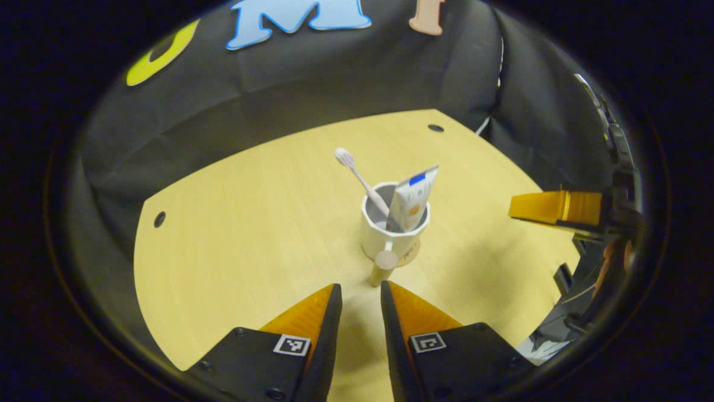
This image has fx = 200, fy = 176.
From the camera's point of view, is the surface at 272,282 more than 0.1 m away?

yes

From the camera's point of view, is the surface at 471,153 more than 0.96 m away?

no

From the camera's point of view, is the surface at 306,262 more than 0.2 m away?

yes

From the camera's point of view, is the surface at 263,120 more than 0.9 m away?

no

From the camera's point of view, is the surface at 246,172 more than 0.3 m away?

yes

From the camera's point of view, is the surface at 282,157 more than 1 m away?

no

